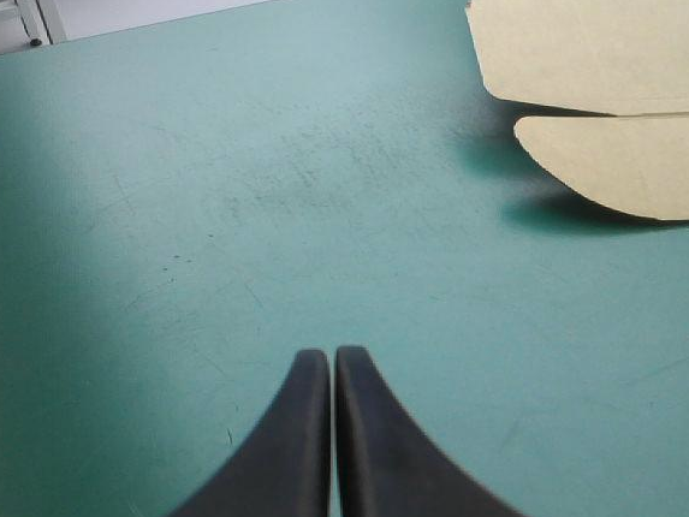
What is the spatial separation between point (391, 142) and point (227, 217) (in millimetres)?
159

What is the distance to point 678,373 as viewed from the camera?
33.5 cm

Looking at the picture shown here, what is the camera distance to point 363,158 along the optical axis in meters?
0.49

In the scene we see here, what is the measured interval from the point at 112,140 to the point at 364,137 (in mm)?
222

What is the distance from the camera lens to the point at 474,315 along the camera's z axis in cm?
36.6

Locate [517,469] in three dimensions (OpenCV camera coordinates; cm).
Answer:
(8.3, 10.2, 29.6)

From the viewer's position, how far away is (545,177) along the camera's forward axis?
46.5 centimetres

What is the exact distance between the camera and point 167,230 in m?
0.43

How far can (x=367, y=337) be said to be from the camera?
35.5 cm

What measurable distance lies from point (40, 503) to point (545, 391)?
0.26 m

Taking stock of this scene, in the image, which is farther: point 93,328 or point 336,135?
point 336,135

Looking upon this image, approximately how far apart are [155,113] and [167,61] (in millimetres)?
106

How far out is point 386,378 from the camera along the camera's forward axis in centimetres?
33.4

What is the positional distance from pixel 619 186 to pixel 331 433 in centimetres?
38.1

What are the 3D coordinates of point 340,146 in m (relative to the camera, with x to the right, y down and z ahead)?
(-0.003, -0.096, 0.502)

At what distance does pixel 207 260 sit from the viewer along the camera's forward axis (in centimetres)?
40.5

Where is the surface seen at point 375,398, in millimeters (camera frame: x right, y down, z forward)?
(5, 22, 95)

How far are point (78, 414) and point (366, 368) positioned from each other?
270 mm

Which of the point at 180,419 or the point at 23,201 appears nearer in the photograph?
the point at 180,419

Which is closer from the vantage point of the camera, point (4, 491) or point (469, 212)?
point (4, 491)

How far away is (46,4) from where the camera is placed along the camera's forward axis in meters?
1.74
